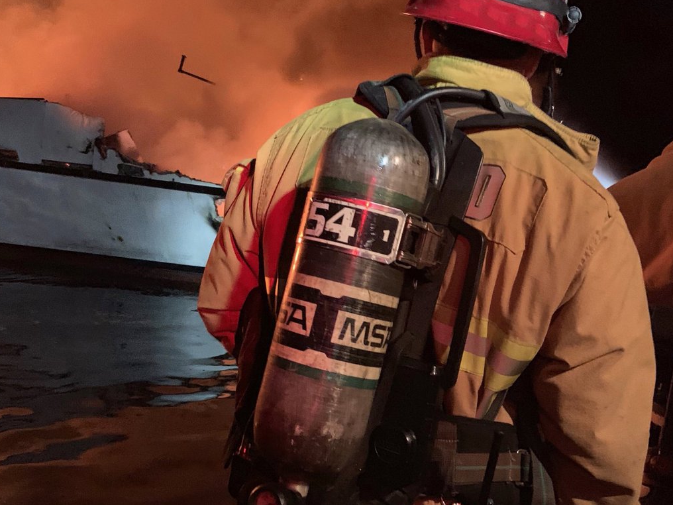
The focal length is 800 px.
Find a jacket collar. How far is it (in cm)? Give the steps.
Position in the image: (501, 88)
Edges: (424, 56), (599, 147)
Apparent size = sqrt((599 - 424)**2 + (147 - 56)**2) = 197 px
Physical size ~ 28.1 cm
Distance from the camera = focal length * physical size / apparent size = 800 * 28.1 / 197 = 114.1 cm
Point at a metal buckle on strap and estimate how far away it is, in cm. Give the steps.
Position in the image: (420, 244)
Edges: (413, 267), (428, 221)
Apparent size = sqrt((428 - 413)**2 + (267 - 221)**2) = 48 px
Physical size ~ 5.9 cm
Distance from the camera = focal length * physical size / apparent size = 800 * 5.9 / 48 = 98.3 cm
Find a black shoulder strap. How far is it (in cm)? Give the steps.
Position in the image: (460, 120)
Edges: (357, 89), (568, 146)
Apparent size = sqrt((568 - 357)**2 + (146 - 89)**2) = 219 px
Physical size ~ 29.3 cm
Distance from the camera = focal length * physical size / apparent size = 800 * 29.3 / 219 = 107.0 cm
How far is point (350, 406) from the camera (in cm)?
94.7
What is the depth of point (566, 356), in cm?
98.5
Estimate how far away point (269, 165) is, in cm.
116.1
